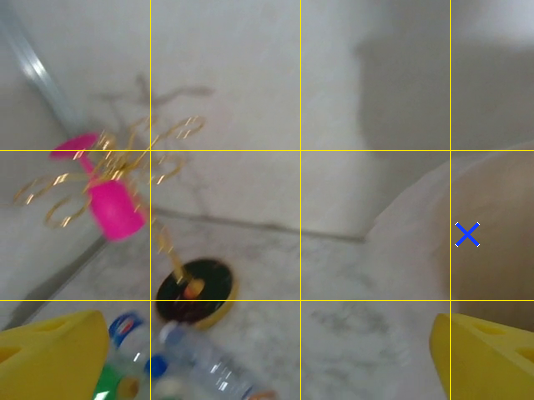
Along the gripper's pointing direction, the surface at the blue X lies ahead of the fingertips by sixteen centimetres.
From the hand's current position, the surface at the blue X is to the right.
